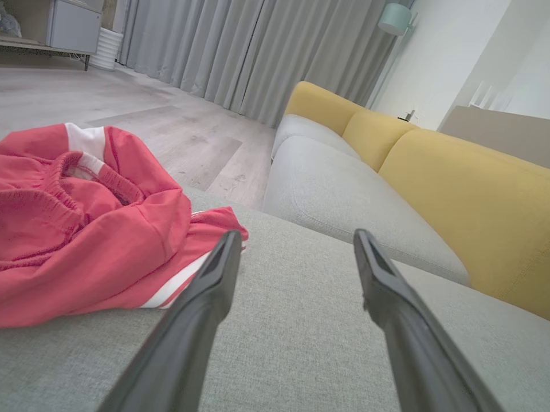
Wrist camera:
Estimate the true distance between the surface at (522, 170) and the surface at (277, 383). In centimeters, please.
97.7 cm
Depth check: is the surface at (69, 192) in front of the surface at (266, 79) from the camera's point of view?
yes
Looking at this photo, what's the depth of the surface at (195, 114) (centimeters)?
268.8 cm
